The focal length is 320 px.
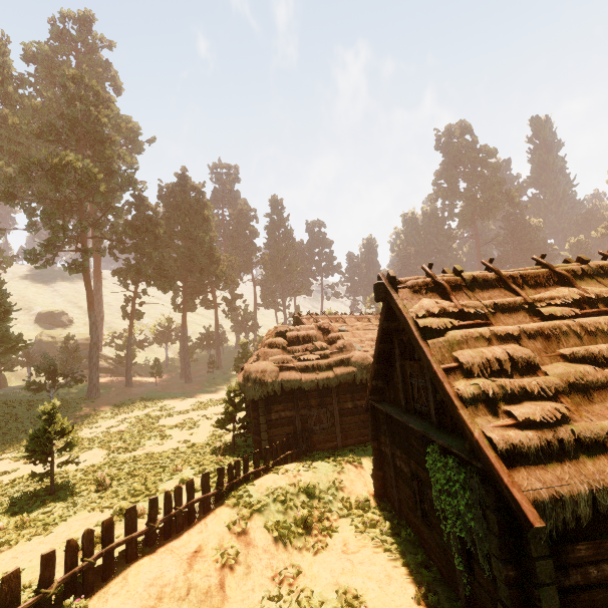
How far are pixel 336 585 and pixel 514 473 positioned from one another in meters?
5.80

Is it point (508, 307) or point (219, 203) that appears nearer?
point (508, 307)

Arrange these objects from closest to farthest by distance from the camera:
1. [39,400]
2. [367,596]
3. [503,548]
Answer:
[503,548], [367,596], [39,400]

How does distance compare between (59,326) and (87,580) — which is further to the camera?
(59,326)

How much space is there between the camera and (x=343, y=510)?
1141 cm

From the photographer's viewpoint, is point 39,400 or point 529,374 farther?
point 39,400

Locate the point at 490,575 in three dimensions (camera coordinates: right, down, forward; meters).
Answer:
(3.50, 5.11, 6.01)

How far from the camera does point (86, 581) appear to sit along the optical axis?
6780 mm

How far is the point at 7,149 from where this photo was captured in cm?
3890

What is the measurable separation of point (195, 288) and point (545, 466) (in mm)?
48941

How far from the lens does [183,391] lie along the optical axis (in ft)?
131

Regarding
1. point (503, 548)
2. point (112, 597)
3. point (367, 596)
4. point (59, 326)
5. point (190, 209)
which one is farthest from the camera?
point (59, 326)

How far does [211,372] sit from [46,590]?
41758 millimetres

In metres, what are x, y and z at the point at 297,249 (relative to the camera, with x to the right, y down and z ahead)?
(-1.47, -12.04, 71.09)

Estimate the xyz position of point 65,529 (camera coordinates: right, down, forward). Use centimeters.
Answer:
(-722, 682, 956)

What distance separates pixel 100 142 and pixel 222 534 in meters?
42.3

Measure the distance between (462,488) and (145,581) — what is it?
732cm

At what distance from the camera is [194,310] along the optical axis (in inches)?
2057

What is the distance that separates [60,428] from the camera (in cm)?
1269

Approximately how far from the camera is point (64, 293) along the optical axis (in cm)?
7934

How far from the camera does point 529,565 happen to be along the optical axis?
4.97m

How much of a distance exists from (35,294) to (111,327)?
80.7ft

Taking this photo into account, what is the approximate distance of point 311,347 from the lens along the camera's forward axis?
55.6 ft
